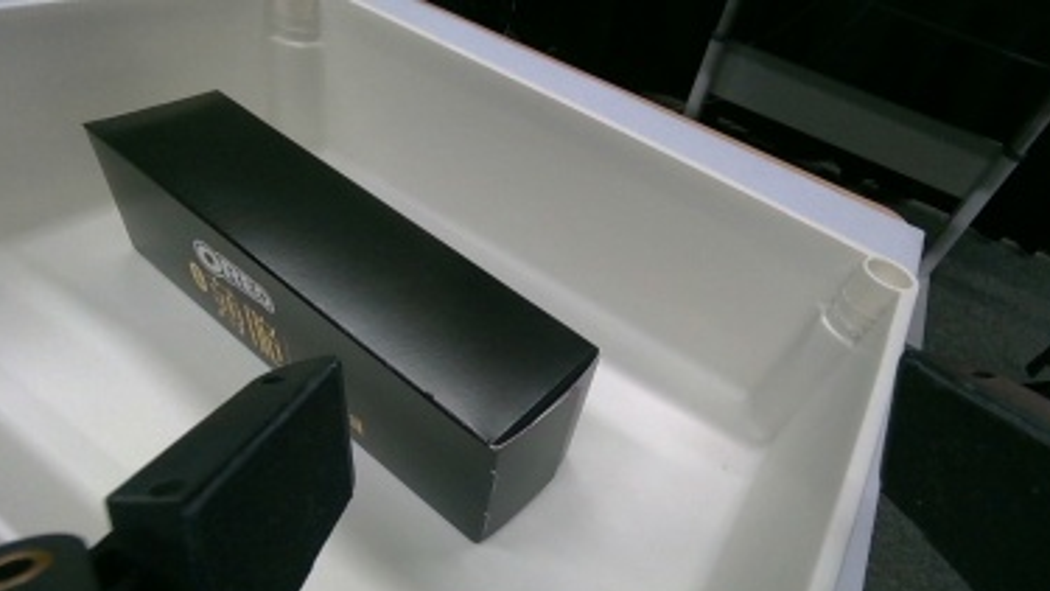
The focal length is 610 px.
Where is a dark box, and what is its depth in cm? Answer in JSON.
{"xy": [323, 278], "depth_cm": 17.5}
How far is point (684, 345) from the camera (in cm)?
26.0
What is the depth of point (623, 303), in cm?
26.6
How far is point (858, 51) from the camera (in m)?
1.690
